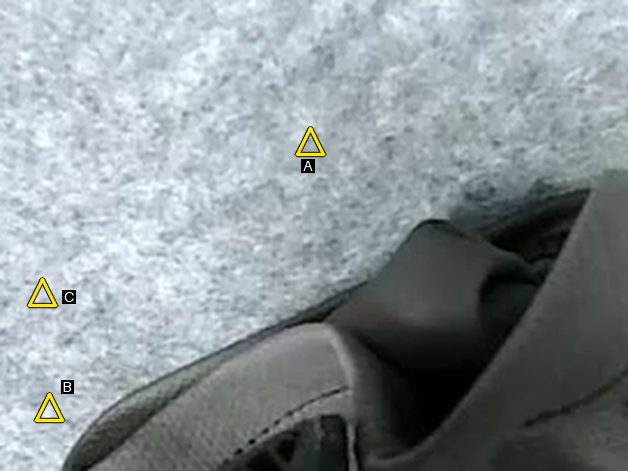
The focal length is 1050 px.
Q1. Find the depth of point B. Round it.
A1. Estimated at 8 in.

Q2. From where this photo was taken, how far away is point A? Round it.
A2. Its depth is about 6 in.

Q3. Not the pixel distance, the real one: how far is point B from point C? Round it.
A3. Around 1 in.

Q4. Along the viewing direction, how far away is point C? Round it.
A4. That's 7 in.

